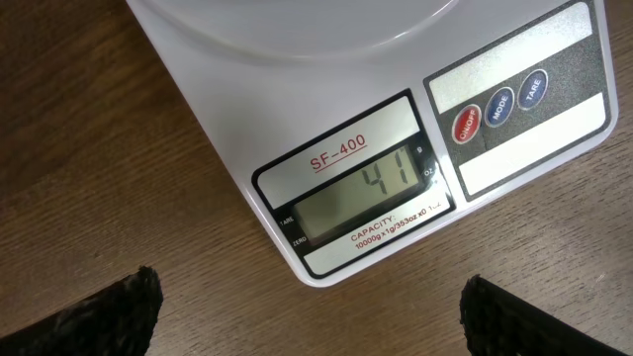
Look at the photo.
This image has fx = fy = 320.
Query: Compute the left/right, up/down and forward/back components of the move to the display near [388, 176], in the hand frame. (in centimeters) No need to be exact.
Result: 3 centimetres to the right, then 2 centimetres up, then 4 centimetres forward
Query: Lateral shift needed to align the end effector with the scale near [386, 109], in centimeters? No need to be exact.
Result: 3 centimetres to the right
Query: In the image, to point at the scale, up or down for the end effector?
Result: up
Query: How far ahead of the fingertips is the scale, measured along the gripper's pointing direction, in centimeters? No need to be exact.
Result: approximately 5 centimetres
